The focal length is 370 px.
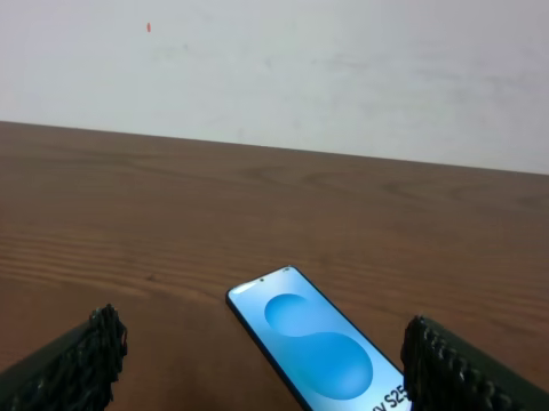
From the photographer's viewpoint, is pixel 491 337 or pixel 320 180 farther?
pixel 320 180

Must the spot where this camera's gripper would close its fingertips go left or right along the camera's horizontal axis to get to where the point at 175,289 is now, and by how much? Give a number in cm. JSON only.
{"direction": "left", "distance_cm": 8.4}

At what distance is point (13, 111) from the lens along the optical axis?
594 millimetres

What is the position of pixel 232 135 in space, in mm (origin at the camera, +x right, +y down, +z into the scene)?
(-69, -115, 606)

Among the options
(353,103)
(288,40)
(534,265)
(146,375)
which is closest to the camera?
(146,375)

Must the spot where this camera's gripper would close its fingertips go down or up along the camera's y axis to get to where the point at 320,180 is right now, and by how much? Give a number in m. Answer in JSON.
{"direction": "up", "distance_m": 0.069}

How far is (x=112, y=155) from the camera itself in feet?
1.760

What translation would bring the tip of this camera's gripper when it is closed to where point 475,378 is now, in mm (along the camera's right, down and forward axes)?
(40, -2, -27)

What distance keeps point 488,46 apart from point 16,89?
2.357 ft

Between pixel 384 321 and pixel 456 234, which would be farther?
pixel 456 234

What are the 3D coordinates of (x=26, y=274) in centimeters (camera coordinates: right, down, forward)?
(-22.0, 6.1, 32.0)

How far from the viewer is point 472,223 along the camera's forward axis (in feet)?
1.544

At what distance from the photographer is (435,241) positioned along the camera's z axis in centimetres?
43.0

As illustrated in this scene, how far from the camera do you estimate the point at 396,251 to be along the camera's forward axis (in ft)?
1.331

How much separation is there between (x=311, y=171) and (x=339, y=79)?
0.477 feet

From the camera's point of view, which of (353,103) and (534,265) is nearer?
(534,265)

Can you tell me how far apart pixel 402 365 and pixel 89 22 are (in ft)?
1.916

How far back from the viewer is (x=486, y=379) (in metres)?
0.065

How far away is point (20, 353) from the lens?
0.842 ft

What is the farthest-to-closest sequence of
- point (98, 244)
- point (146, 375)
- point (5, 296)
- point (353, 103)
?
point (353, 103) → point (98, 244) → point (5, 296) → point (146, 375)

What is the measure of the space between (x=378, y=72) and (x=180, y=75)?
29.6 cm

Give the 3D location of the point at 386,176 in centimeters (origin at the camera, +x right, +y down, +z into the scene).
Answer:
(16.7, -4.4, 56.2)

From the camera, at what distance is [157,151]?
562mm

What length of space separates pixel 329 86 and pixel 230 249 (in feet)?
1.038

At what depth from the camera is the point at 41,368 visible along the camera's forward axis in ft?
0.215

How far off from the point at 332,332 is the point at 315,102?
38.3 cm

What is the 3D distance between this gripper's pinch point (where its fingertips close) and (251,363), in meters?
0.194
